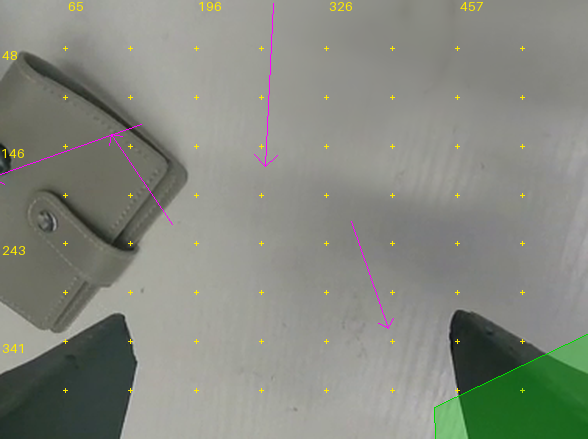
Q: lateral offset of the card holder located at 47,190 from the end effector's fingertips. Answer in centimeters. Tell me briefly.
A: Roughly 10.3 cm left.
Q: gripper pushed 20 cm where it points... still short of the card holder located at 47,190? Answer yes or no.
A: No.
